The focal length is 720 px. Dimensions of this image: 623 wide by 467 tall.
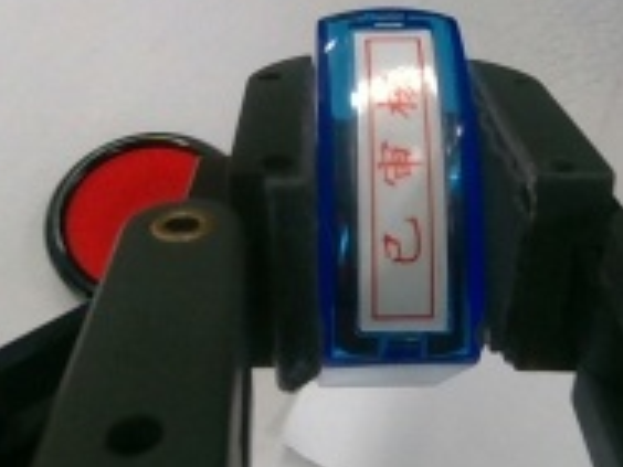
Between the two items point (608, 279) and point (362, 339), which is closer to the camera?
point (608, 279)

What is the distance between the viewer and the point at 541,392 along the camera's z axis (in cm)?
22.8

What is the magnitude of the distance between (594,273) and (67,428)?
5.8cm

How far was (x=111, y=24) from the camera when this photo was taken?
0.959 feet

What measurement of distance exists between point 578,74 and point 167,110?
172 mm

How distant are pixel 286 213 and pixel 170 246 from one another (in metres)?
0.02

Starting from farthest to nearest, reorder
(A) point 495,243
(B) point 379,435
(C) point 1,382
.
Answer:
(B) point 379,435 > (A) point 495,243 > (C) point 1,382

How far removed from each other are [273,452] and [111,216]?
0.298 ft

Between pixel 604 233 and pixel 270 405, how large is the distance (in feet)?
0.50

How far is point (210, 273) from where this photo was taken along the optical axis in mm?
73

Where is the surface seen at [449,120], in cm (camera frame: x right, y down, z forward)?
(1.9, -1.6, 10.0)

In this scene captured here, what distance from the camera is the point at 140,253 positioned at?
75 millimetres

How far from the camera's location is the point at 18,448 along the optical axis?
0.222 feet

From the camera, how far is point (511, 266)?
89 mm

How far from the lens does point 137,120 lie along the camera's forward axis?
27.0 cm

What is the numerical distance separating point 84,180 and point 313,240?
17.3cm

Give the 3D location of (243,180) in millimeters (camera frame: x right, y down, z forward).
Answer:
(-8, -6, 86)

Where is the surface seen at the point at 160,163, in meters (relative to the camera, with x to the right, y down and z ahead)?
(-0.052, -0.024, 0.247)

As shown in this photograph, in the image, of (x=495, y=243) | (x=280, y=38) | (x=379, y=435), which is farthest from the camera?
(x=280, y=38)

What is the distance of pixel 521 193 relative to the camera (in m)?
0.09

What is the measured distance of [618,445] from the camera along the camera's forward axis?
76 millimetres

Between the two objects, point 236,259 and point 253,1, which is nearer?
point 236,259
